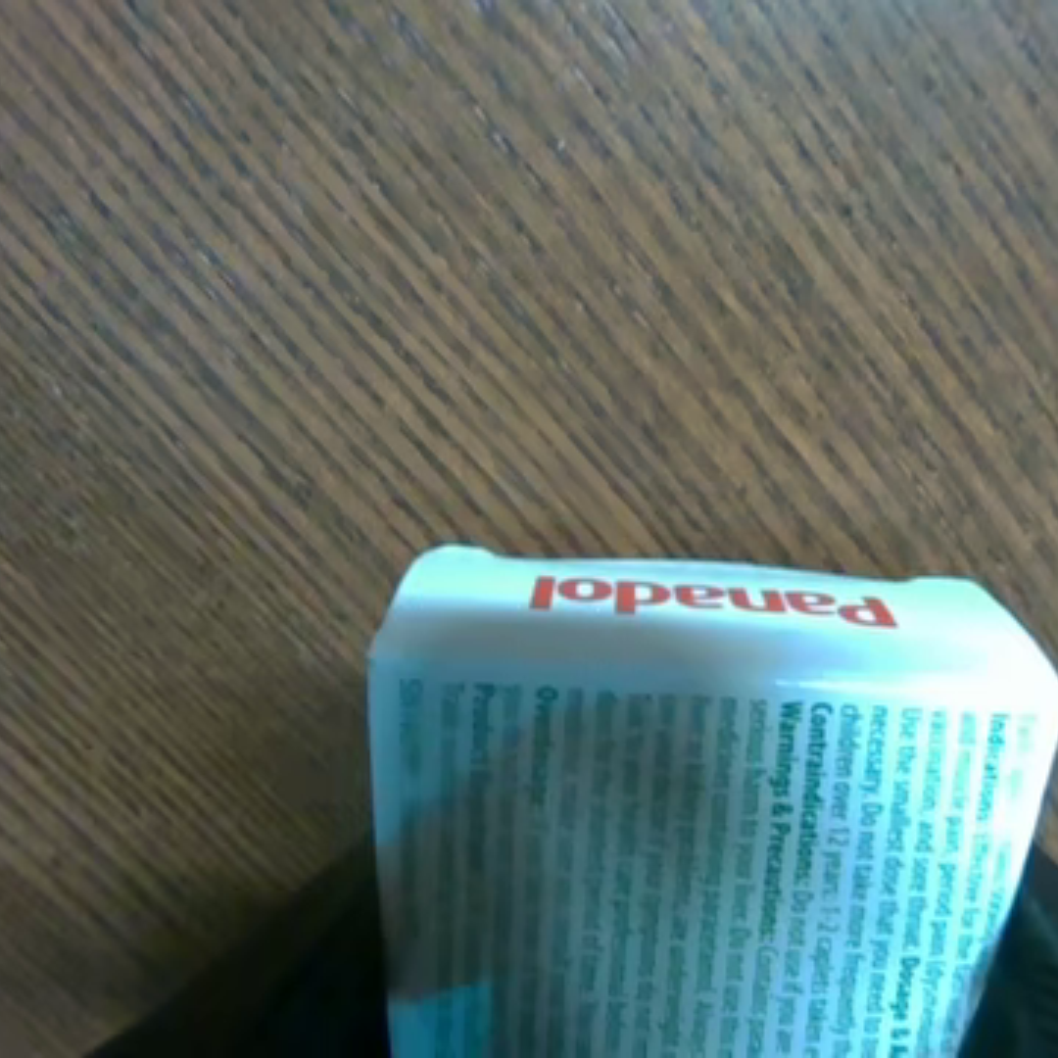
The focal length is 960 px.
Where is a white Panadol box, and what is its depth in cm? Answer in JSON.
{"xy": [712, 753], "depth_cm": 6.5}
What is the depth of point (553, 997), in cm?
7.2
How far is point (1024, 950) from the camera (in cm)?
7.3
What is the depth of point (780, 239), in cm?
8.6
